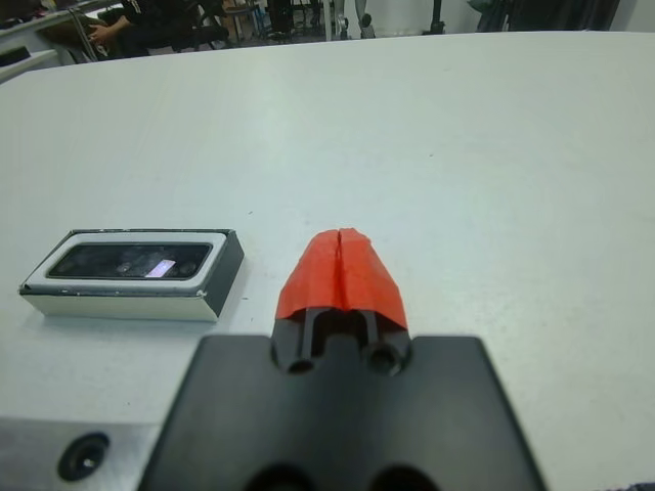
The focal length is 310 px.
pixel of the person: (154, 19)
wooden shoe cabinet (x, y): Wooden shoe cabinet not found
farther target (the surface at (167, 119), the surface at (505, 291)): The surface at (167, 119)
